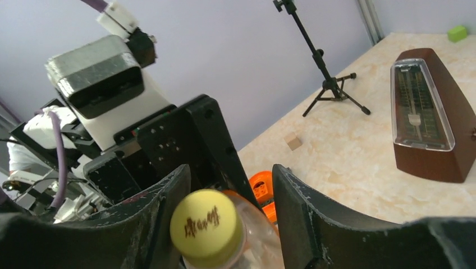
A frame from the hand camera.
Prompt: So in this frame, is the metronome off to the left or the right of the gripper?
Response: right

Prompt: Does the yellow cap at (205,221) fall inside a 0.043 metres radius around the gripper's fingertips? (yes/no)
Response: no

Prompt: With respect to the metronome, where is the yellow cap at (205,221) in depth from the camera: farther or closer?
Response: closer

